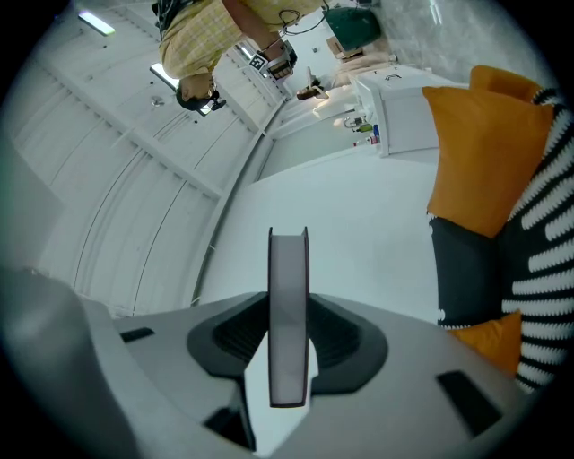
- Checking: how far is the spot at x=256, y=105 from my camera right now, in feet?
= 8.1
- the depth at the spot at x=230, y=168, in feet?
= 6.6
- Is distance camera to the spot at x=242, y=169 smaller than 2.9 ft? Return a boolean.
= False
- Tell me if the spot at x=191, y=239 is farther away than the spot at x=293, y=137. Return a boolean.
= False
